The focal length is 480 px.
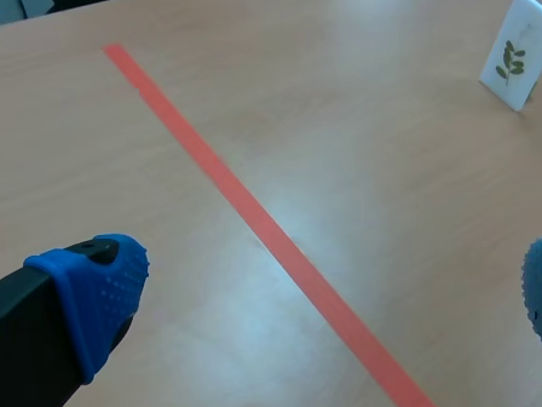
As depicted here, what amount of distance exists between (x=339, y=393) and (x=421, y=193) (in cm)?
18.9

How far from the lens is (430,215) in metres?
0.38

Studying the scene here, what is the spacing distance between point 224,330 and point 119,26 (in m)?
0.39

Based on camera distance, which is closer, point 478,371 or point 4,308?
point 4,308

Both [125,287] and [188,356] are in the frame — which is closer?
[125,287]

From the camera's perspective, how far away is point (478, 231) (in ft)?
1.22

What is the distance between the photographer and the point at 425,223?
1.233ft

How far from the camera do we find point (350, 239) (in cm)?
36.3

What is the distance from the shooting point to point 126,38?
0.53 m

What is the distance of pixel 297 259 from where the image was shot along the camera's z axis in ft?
1.15

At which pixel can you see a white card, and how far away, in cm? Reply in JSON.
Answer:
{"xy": [523, 51], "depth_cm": 45.4}

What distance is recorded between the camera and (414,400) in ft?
0.93

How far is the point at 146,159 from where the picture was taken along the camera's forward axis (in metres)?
0.41

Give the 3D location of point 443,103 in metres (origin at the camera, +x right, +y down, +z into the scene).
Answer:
(0.175, -0.101, 0.479)

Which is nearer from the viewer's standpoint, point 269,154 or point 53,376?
point 53,376

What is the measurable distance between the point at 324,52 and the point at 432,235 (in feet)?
0.85

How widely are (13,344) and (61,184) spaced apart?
342mm

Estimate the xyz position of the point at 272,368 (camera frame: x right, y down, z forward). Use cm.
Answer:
(0.1, 10.4, 29.4)
